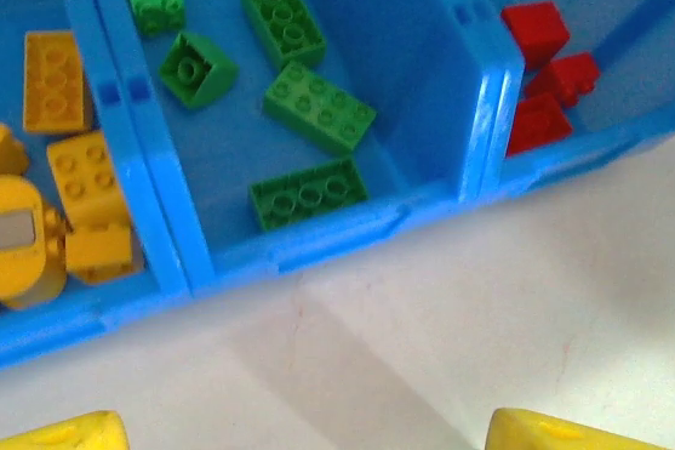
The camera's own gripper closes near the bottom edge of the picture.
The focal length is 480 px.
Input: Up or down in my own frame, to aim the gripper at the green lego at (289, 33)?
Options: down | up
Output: up
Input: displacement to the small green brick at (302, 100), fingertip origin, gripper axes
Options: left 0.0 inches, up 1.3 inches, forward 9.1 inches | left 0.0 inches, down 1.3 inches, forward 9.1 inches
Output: left 0.0 inches, up 1.3 inches, forward 9.1 inches
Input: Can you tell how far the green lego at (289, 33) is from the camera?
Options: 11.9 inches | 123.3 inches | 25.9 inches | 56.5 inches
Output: 11.9 inches
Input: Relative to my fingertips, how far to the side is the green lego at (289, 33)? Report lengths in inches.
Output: left 0.4 inches
